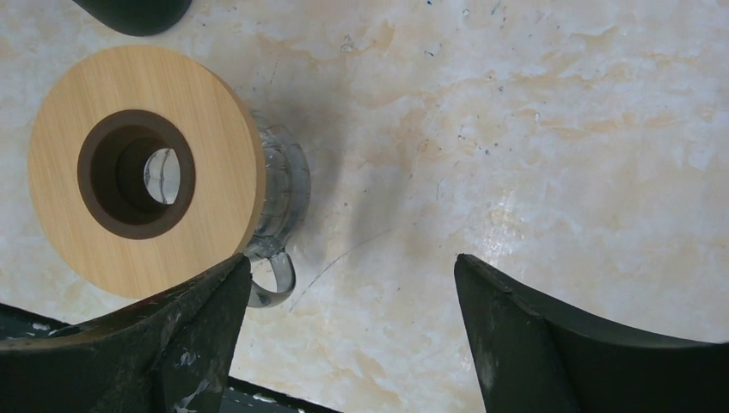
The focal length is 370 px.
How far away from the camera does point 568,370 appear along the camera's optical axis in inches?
2.76

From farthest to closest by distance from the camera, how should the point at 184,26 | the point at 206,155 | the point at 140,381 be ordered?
the point at 184,26
the point at 206,155
the point at 140,381

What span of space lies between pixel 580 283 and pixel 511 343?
193 mm

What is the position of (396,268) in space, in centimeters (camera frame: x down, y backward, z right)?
(4.3, -27.0, 2.3)

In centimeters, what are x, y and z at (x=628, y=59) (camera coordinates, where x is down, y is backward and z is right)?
(-9.7, -23.9, 17.2)

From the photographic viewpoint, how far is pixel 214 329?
110mm

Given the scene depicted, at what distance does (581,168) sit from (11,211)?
0.449 m

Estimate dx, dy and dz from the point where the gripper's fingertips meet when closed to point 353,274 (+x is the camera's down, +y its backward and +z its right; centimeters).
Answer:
(2.8, -12.6, -0.4)

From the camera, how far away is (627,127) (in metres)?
0.242

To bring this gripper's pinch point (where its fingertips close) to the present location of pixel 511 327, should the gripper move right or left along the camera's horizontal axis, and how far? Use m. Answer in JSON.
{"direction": "right", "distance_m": 0.042}

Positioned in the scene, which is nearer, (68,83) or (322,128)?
(68,83)

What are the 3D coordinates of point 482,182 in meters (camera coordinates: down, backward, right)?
(-0.018, -0.257, 0.082)

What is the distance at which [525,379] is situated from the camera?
88 millimetres

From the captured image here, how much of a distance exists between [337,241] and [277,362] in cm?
10.8

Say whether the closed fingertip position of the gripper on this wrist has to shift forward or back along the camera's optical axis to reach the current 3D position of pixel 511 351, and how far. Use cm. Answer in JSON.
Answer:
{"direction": "back", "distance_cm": 5.3}

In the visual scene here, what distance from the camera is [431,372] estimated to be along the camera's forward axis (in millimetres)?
273

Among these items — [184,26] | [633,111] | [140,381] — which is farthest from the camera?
[184,26]

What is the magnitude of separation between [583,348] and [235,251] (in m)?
0.146

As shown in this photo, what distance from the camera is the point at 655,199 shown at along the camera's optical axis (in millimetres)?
243

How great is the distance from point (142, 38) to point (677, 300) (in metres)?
0.428

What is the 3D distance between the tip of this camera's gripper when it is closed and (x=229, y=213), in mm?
64

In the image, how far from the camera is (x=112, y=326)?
7.6 centimetres

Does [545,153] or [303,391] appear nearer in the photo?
[545,153]

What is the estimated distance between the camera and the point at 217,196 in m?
0.170

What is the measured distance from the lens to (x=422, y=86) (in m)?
0.258

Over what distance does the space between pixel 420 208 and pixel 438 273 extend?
4.8 centimetres

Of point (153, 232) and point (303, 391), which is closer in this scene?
point (153, 232)
